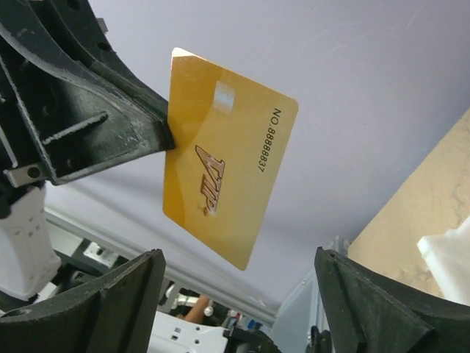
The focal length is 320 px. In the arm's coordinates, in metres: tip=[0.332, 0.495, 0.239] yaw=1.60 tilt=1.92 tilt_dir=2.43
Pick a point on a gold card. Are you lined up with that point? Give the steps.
Gold card: at (230, 117)
Spot straight below the gripper: (240, 237)
Gap right in the image ≈ 0.042 m, ignoring height (the point only appears left of the landing spot because of the viewpoint)
Gap up in the image ≈ -0.034 m, ignoring height (the point only appears above the landing spot because of the viewpoint)
Image right, in the arm's axes = (cos(yaw), sin(yaw)) = (cos(1.60), sin(1.60)) = (-0.029, 1.000)
Image up, in the arm's axes = (-sin(yaw), cos(yaw)) = (-1.000, -0.029)
Move = gap right * image right + gap up * image up = 0.042 * (-0.029, 1.000) + (-0.034) * (-1.000, -0.029) = (0.033, 0.043) m
Target = tip + move = (0.332, 0.495) + (0.033, 0.043) = (0.365, 0.538) m
Length of the move = sqrt(0.033^2 + 0.043^2) = 0.054 m
Lined up (within 0.02 m)? 0.054 >= 0.02, so no
